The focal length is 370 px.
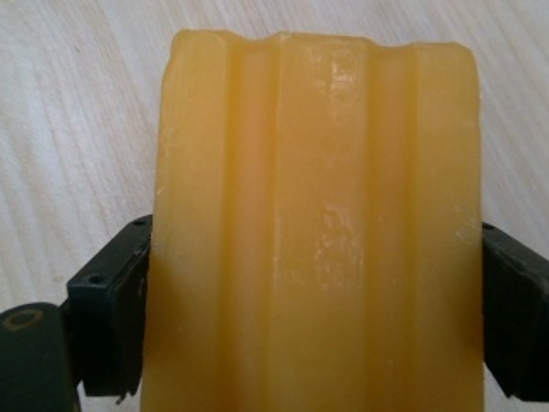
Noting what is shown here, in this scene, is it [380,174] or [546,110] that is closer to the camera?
[380,174]

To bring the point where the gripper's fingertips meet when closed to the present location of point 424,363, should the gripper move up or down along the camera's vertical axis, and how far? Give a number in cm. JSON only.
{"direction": "down", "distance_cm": 2.6}

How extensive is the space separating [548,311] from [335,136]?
4.9 cm

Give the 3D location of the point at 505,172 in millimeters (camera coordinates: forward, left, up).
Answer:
(119, -73, 11)

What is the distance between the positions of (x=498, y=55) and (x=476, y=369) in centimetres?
9.8

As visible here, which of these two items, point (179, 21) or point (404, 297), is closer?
point (404, 297)

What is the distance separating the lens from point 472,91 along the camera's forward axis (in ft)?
0.270

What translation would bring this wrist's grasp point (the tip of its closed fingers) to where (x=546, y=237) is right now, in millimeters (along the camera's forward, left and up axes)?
(6, -79, -4)

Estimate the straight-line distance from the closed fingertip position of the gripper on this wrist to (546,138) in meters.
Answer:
0.085

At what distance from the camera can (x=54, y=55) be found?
0.111 meters

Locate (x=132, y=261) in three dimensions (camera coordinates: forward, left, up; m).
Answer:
(0.072, 0.028, -0.011)

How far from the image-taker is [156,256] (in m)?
0.077

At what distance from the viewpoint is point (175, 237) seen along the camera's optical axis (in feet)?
0.253

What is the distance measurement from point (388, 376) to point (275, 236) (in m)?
0.037

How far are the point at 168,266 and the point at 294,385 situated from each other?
3.4cm

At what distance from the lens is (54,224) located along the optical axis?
0.355ft

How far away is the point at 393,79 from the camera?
8.2 cm

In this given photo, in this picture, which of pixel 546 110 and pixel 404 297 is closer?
pixel 404 297

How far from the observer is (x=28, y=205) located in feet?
0.355

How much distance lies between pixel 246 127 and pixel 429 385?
2.56 inches

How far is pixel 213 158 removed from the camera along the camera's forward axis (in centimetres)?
7.9

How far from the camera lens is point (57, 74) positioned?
11.1cm

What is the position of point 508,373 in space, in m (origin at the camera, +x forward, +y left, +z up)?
(0.072, -0.045, -0.032)

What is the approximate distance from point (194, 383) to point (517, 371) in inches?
2.43

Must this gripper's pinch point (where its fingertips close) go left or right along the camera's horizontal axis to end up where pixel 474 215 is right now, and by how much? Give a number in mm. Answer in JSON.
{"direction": "right", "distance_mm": 35}
